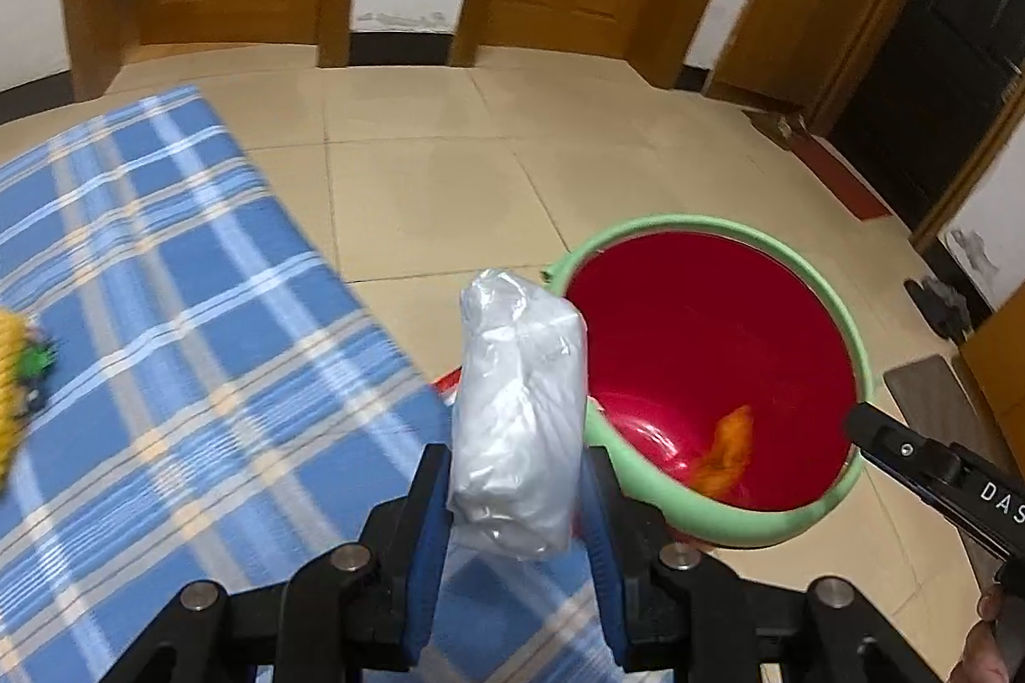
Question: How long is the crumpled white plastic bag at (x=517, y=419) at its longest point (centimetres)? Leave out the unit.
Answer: 7.2

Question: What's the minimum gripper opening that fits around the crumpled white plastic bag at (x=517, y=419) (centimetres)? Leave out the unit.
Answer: 3.2

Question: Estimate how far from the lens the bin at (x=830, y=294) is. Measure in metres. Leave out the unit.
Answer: 0.346

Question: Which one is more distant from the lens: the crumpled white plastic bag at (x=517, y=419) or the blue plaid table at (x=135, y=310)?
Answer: blue plaid table

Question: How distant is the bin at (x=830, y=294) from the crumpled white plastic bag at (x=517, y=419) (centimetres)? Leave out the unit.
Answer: 33.5

